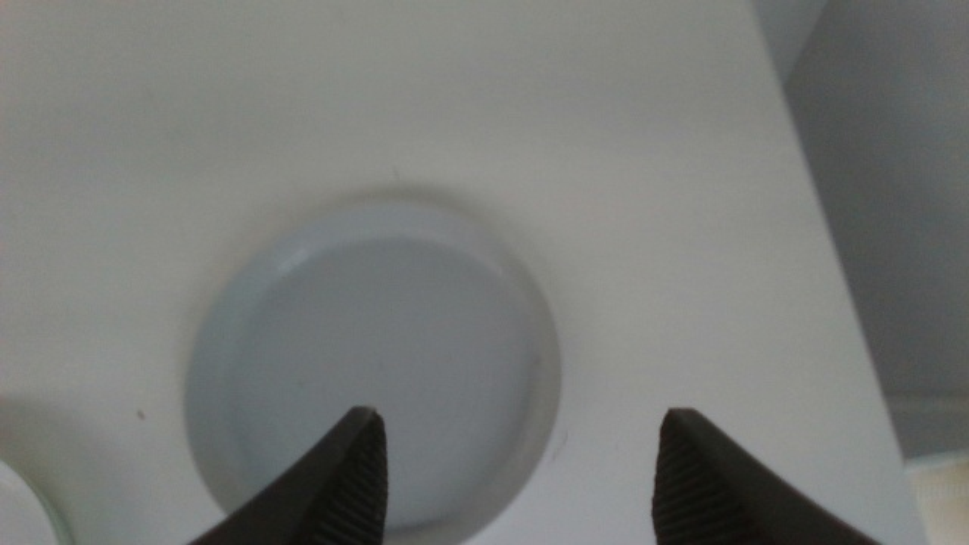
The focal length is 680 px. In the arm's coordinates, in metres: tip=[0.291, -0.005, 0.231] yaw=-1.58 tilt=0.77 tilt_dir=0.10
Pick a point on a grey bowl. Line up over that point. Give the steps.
Grey bowl: at (380, 364)
Spot straight below the gripper: (549, 529)
Error right in the image ≈ -0.085 m
Error up in the image ≈ 0.080 m
Image right, in the arm's axes = (cos(yaw), sin(yaw)) = (cos(-1.58), sin(-1.58)) = (-0.009, -1.000)
Image up, in the arm's axes = (-sin(yaw), cos(yaw)) = (1.000, -0.009)
Move = error right × image right + error up × image up = -0.085 × (-0.009, -1.000) + 0.080 × (1.000, -0.009) = (0.081, 0.084) m
Target = tip + move = (0.291, -0.005) + (0.081, 0.084) = (0.372, 0.079) m
Length of the move = √(0.081² + 0.084²) = 0.117 m
Lined up before the move (within 0.02 m)? 0.117 ≥ 0.02, so no
